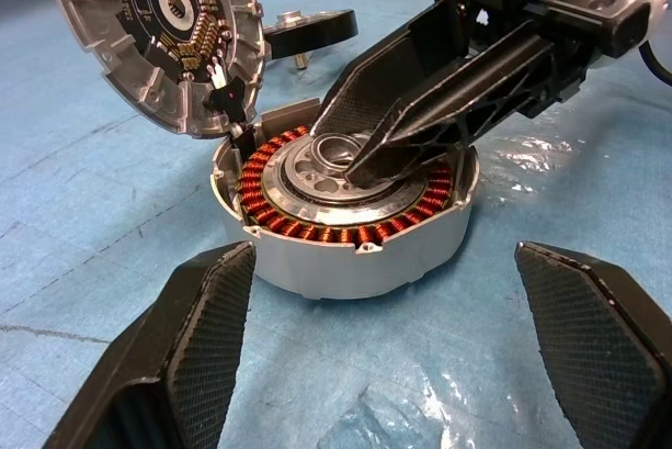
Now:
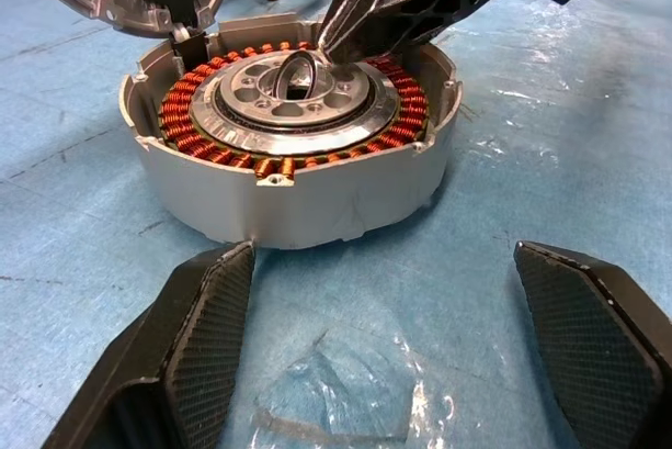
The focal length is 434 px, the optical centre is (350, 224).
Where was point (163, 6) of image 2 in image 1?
[222, 111]
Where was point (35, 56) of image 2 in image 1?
[105, 135]
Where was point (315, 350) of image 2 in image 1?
[360, 402]
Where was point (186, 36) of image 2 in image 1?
[240, 132]
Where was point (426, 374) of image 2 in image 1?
[452, 421]
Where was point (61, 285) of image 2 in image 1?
hidden
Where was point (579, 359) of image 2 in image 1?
on the gripper
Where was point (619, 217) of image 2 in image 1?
hidden
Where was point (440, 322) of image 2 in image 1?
[462, 375]
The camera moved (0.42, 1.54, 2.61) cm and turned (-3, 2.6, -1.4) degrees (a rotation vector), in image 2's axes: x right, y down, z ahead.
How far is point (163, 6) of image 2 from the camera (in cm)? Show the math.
Same point in image 1: (222, 111)
Lens distortion: small
With the camera's turn undone = (222, 111) rotated by (3, -2.6, 1.4) degrees = (201, 81)
Disparity in y = 81 − 6 = 75 px
Pixels from centre = 81 − 224 = -143 px
Depth = (focal length × move down − pixels from centre × move ahead) / disparity = (434 × 1.54 − (-143) × 2.61) / 75 = (668.36 − (-373.23)) / 75 = 1041.59 / 75 = 13.9 cm
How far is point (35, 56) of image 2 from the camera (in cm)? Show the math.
Same point in image 1: (105, 135)
Lens distortion: small
With the camera's turn undone = (105, 135) rotated by (3, -2.6, 1.4) degrees = (78, 102)
Disparity in y = 102 − 56 = 46 px
Pixels from centre = 102 − 224 = -122 px
Depth = (focal length × move down − pixels from centre × move ahead) / disparity = (434 × 1.54 − (-122) × 2.61) / 46 = (668.36 − (-318.42)) / 46 = 986.78 / 46 = 21.5 cm
